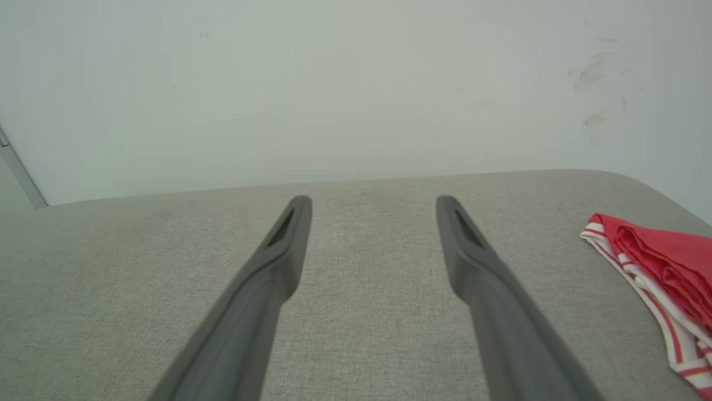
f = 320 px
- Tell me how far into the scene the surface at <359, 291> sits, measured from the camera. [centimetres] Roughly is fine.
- Maybe 28 centimetres.
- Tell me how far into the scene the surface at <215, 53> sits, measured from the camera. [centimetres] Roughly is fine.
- Maybe 64 centimetres.
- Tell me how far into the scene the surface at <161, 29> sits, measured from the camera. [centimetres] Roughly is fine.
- Maybe 63 centimetres.
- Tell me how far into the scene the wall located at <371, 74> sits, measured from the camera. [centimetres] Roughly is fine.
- Maybe 61 centimetres.
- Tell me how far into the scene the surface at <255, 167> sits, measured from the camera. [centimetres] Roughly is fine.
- Maybe 75 centimetres.
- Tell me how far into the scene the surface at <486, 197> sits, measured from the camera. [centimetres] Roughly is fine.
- Maybe 40 centimetres.
